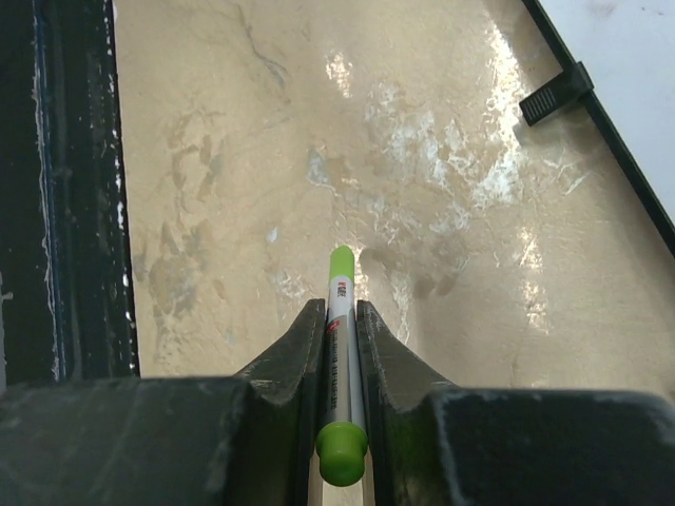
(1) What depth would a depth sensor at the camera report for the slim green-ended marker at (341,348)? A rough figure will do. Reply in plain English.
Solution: Its depth is about 112 millimetres.
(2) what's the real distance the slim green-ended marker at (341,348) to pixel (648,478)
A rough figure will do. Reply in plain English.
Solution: The distance is about 85 millimetres.
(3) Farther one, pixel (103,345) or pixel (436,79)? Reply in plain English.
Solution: The farther one is pixel (103,345).
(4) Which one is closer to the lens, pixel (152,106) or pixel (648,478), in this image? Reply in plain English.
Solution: The closer one is pixel (648,478).
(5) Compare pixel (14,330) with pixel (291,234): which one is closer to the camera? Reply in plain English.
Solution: Closer: pixel (291,234)
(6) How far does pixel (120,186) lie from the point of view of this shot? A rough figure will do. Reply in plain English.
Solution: Approximately 282 millimetres.
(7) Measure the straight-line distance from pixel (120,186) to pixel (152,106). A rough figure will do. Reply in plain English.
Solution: Roughly 58 millimetres.
